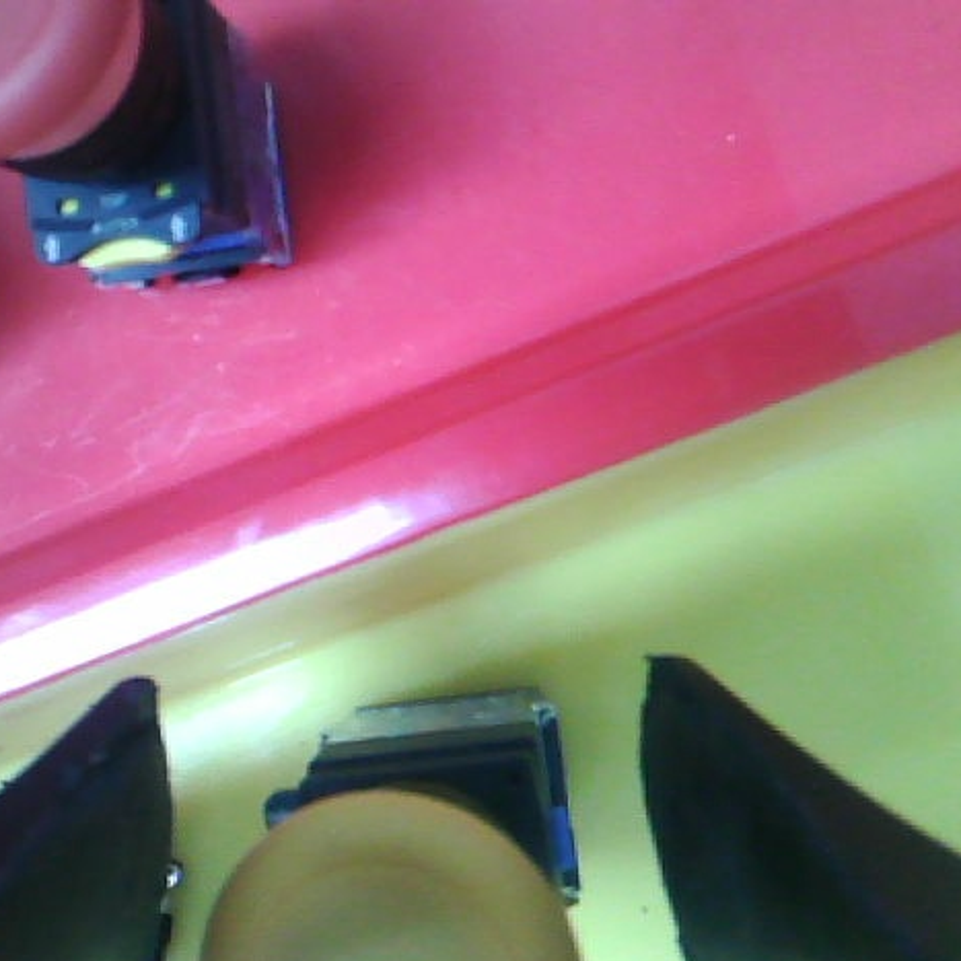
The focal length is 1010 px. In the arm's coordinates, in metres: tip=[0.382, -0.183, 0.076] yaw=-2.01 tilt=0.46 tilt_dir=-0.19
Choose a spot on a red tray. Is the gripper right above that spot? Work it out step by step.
Red tray: at (599, 227)
Going straight down, the gripper lands at: (421, 748)
Gap right in the image ≈ 0.026 m
Gap up in the image ≈ 0.077 m
Image right, in the arm's axes = (cos(yaw), sin(yaw)) = (cos(-2.01), sin(-2.01)) = (-0.425, -0.905)
Image up, in the arm's axes = (-sin(yaw), cos(yaw)) = (0.905, -0.425)
Move = gap right × image right + gap up × image up = 0.026 × (-0.425, -0.905) + 0.077 × (0.905, -0.425) = (0.059, -0.056) m
New position = tip + move = (0.382, -0.183) + (0.059, -0.056) = (0.441, -0.239) m
Distance to move = √(0.059² + (-0.056)²) = 0.081 m
Lined up (within 0.02 m)? 0.081 ≥ 0.02, so no
